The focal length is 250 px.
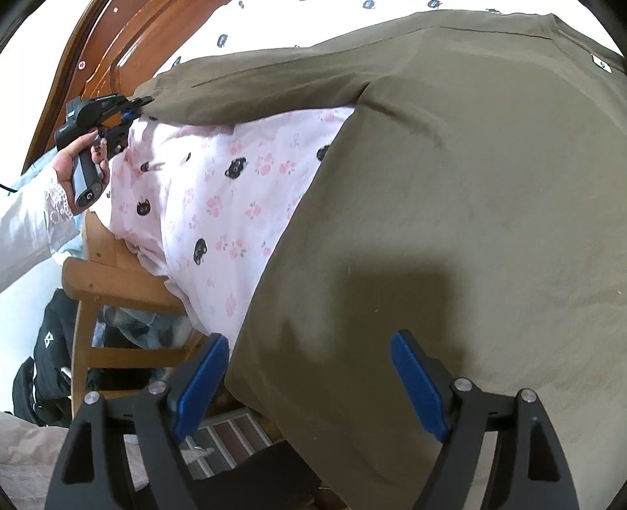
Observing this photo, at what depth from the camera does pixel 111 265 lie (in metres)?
0.273

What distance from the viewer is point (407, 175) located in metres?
0.197

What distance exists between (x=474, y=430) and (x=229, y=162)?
0.349 m

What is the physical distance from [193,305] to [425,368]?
1.004 ft

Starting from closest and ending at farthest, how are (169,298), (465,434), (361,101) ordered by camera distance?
1. (465,434)
2. (361,101)
3. (169,298)

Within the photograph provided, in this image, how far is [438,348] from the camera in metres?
0.155

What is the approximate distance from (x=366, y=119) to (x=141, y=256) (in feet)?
1.271

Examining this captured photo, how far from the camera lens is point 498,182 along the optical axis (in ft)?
0.535

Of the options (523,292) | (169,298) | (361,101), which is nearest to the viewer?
(523,292)

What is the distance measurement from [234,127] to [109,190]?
0.766 feet

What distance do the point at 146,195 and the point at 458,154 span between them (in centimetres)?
45.7

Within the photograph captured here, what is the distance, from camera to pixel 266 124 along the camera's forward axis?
0.976 ft

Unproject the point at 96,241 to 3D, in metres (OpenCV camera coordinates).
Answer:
(-0.325, -0.025, 0.275)

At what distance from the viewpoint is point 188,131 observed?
362 millimetres

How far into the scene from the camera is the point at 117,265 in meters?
0.285

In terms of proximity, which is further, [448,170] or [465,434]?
[448,170]

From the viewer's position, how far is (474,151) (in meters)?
0.177

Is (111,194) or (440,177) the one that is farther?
(111,194)

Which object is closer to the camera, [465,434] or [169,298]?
[465,434]

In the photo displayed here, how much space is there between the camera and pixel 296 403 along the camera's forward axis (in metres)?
0.194

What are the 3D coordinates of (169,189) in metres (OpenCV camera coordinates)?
(-0.232, -0.108, 0.353)

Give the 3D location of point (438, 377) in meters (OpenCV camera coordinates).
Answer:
(0.046, 0.044, 0.076)

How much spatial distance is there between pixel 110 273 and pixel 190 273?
0.119m
